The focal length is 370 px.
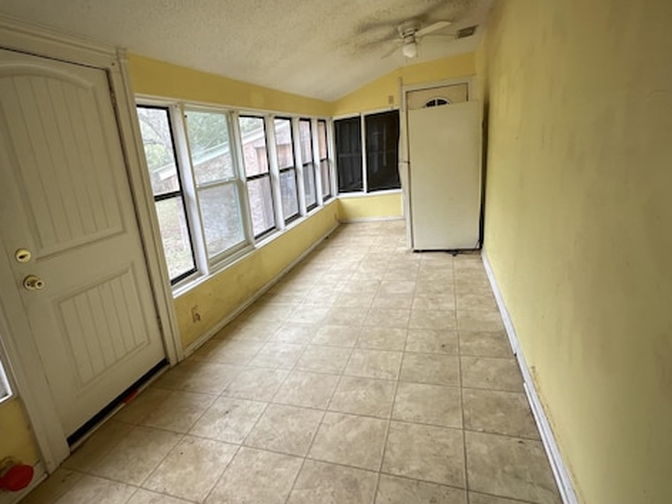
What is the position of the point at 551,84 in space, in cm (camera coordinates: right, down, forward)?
(95, -74, 175)

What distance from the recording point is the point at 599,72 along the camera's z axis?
1.21 metres

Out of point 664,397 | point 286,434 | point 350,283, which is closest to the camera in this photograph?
point 664,397

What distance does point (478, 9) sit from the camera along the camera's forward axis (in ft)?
11.6

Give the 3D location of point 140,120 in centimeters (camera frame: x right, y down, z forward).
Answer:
(-134, -90, 240)

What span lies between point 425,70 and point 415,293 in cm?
369

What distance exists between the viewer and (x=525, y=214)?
2317mm

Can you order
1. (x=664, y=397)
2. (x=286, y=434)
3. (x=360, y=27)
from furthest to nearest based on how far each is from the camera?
(x=360, y=27) > (x=286, y=434) > (x=664, y=397)

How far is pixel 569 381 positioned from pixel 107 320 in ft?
7.57

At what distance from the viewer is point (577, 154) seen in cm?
143

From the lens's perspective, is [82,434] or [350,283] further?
[350,283]

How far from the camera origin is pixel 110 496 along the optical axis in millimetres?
1587

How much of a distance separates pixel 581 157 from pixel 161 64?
2481 millimetres

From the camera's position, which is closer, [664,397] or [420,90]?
[664,397]

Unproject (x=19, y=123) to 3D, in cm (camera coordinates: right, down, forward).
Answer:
(-147, -60, 157)

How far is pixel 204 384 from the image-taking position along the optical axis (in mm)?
2352

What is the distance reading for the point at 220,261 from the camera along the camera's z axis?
3.22 meters

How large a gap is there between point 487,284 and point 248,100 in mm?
2893

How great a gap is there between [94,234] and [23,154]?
20.6 inches

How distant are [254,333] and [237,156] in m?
1.67

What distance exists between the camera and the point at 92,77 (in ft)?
6.30

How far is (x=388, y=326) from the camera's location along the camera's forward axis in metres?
2.95

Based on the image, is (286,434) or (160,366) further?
(160,366)
